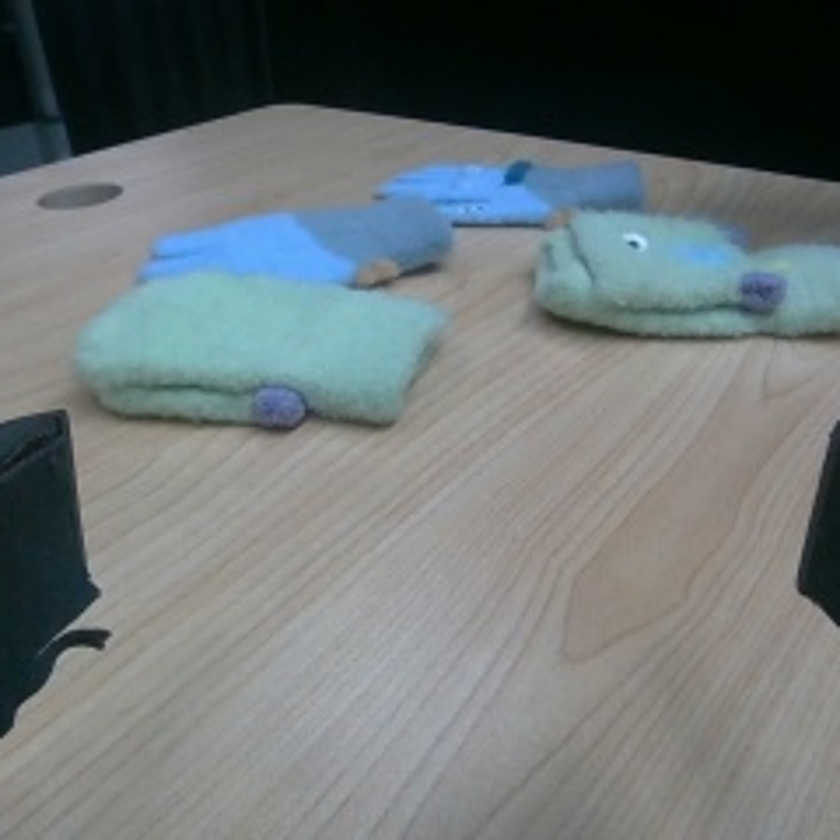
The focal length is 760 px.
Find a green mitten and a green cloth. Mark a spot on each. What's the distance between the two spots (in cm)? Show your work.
Green mitten: at (652, 274), depth ≈ 26.9 cm
Green cloth: at (204, 341), depth ≈ 24.3 cm
Difference across the image ≈ 15.5 cm
Depth difference = 26.9 - 24.3 = 2.6 cm
Straight-line distance = √(difference across the image² + depth difference²) = √(15.5² + 2.6²) = 15.7 cm
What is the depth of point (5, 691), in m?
0.075
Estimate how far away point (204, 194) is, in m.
0.447
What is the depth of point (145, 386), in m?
0.238
